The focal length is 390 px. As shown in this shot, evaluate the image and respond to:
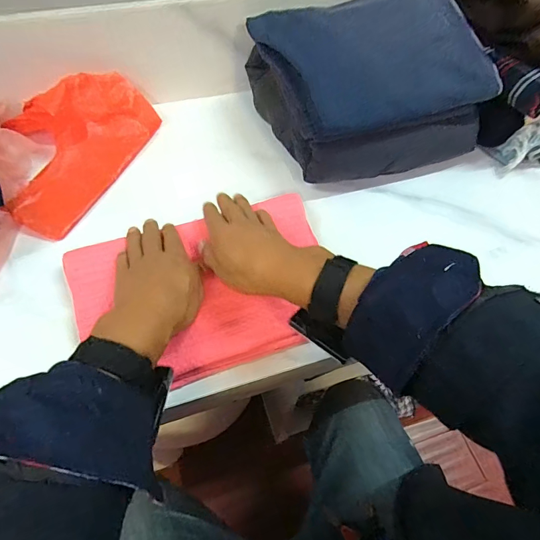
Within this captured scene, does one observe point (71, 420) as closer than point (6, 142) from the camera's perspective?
Yes

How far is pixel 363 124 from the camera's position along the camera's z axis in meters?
0.530

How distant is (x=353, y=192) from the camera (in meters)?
0.562

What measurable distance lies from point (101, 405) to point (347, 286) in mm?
207

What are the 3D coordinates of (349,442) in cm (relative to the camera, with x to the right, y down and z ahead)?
(12.8, 27.6, 60.0)

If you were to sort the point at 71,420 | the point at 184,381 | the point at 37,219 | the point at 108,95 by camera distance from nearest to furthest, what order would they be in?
the point at 71,420
the point at 184,381
the point at 37,219
the point at 108,95

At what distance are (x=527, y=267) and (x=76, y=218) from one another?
625mm

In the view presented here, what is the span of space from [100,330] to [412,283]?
247 millimetres

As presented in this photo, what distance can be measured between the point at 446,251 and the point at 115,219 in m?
0.431

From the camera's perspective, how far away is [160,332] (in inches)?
12.99

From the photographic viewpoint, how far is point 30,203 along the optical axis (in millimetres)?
513

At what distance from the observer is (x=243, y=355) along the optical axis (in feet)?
1.347

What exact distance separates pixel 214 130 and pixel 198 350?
375 millimetres

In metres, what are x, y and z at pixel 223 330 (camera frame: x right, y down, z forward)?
(-0.050, 0.066, 0.419)

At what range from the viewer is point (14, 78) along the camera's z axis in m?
0.591

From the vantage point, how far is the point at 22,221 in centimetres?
50.3

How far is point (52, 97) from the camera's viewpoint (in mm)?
549

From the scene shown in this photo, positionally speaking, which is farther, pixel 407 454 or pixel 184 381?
pixel 407 454

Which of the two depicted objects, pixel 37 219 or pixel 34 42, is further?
pixel 34 42

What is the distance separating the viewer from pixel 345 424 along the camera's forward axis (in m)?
0.631

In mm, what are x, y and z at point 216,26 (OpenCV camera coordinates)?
(-80, -368, 606)

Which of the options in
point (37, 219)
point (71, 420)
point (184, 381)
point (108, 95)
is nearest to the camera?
point (71, 420)

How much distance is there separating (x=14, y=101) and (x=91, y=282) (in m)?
0.348
